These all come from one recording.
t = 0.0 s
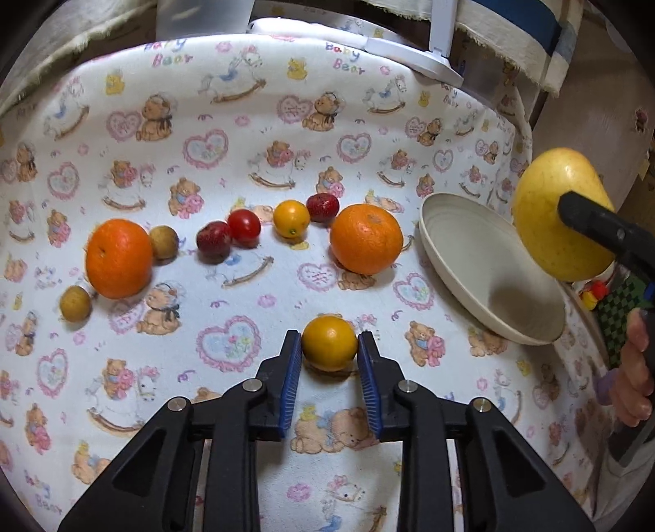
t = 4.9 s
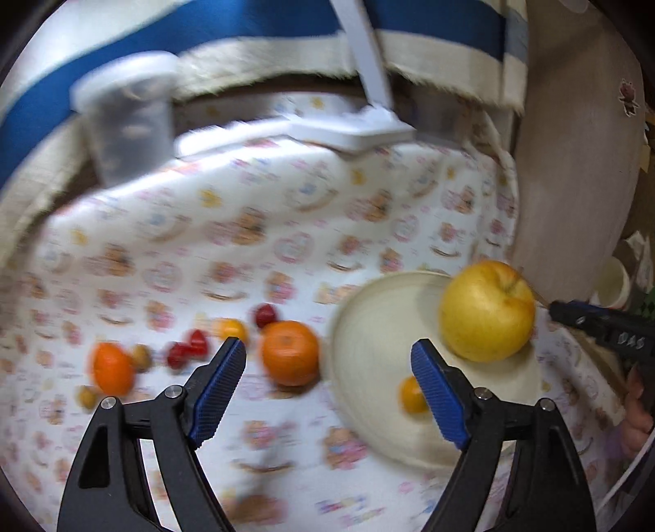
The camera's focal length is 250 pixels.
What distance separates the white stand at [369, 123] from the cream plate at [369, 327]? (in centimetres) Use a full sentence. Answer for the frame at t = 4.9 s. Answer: distance from the white stand at [369, 123] to the cream plate at [369, 327] is roughly 19.7cm
